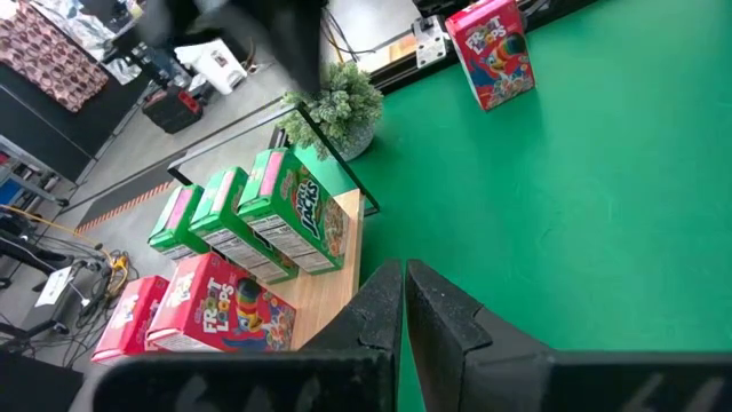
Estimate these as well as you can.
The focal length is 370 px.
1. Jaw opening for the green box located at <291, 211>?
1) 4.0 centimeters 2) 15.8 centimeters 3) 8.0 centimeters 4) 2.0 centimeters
3)
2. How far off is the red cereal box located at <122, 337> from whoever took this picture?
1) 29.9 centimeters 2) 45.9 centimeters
1)
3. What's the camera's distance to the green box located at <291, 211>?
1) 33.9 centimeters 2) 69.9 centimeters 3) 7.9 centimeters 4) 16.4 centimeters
1)
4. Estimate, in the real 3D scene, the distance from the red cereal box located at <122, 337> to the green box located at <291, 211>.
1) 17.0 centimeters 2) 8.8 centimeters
1)
